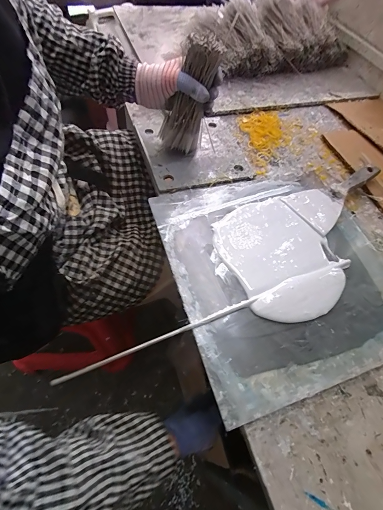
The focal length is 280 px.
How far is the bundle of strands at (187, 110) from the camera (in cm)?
47.5
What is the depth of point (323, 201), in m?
0.496
